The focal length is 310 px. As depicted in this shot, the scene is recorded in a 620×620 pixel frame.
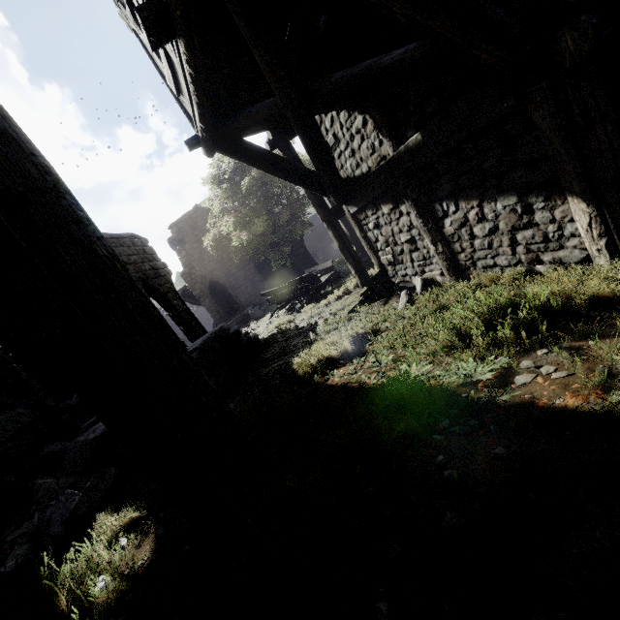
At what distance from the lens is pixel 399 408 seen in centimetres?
249

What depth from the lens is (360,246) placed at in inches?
553

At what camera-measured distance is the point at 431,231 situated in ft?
17.4

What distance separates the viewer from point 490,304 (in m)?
3.11

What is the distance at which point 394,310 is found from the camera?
5.96 m

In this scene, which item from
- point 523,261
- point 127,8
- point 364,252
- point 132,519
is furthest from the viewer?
point 364,252

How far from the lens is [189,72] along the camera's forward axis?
4.23 metres

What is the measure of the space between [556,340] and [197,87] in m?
5.47

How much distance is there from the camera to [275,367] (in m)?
6.44

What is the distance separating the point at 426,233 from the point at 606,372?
3.86 metres

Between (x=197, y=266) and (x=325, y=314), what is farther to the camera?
(x=197, y=266)

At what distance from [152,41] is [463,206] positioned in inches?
178

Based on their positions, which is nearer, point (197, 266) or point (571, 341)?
point (571, 341)

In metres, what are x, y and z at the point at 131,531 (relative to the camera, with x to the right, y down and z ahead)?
(-1.67, 2.07, 2.90)

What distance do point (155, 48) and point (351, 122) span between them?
10.7 feet

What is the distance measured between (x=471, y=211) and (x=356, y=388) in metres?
3.04

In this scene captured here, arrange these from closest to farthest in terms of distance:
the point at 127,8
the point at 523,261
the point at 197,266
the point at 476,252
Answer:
the point at 523,261 < the point at 476,252 < the point at 127,8 < the point at 197,266

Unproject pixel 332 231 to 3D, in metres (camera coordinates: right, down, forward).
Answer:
(0.72, -2.49, 9.79)

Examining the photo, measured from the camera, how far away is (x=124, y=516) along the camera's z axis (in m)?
2.93

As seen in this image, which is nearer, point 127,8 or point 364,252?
point 127,8

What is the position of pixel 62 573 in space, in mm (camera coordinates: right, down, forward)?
(-1759, 1869, 2203)

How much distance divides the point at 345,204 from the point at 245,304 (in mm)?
22551

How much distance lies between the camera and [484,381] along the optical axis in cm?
254
